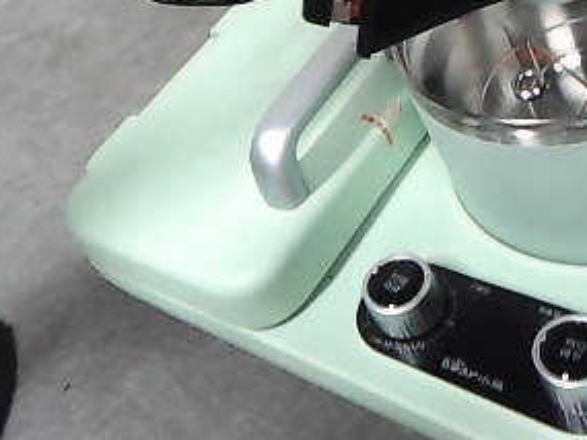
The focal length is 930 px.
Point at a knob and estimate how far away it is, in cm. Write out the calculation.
Pixel: (404, 297)
Edges: (381, 261), (426, 333)
Size in the image = √((426 − 381)² + (333 − 261)²) = 85 px
True size ≈ 3.7 cm
Depth = focal length × true size / size in the image = 930 × 3.7 / 85 = 40.5 cm
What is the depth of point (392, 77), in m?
0.484
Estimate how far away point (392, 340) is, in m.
0.411
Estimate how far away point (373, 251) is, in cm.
45.2
